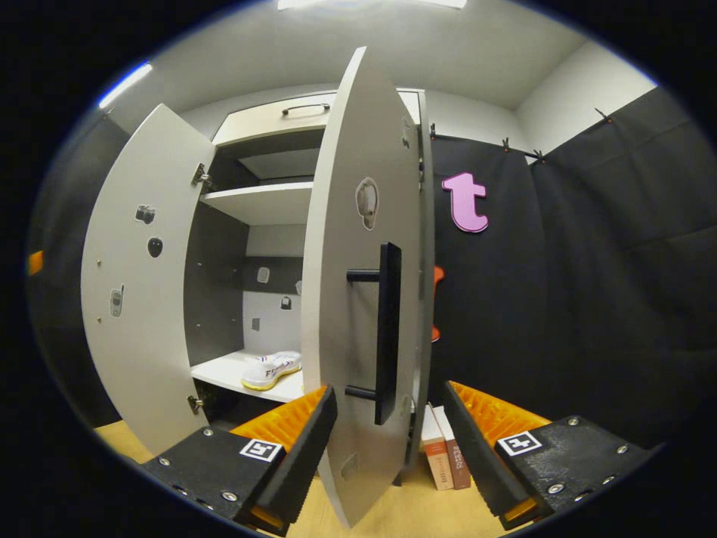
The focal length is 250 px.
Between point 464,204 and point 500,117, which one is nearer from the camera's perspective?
point 464,204

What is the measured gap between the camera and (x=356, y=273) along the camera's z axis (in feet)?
0.584

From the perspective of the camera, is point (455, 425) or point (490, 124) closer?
point (455, 425)

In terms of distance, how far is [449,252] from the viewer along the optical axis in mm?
826

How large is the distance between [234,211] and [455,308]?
79.9cm

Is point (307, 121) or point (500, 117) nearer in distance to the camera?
point (307, 121)

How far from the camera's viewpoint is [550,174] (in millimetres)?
764

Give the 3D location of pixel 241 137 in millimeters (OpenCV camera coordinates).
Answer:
(-312, -380, 475)

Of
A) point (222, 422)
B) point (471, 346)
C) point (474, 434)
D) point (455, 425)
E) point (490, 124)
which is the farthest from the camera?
point (490, 124)

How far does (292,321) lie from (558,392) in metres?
1.015

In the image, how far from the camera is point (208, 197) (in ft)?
1.598

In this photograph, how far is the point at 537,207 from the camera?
0.810 m

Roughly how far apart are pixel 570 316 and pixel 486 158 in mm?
856

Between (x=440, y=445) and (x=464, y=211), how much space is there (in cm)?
86.4

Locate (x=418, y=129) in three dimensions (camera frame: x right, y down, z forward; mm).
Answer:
(115, -329, 407)

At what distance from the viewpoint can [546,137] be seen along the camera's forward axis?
116.7 cm

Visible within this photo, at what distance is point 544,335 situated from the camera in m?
0.722

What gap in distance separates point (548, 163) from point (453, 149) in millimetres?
491

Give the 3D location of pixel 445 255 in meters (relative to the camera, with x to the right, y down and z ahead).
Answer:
(0.312, -0.056, 0.826)

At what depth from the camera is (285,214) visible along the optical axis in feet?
2.058

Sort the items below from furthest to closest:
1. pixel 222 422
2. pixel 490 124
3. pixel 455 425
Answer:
1. pixel 490 124
2. pixel 222 422
3. pixel 455 425

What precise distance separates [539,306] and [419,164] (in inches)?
31.37

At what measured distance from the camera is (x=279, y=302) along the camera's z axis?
2.331 feet
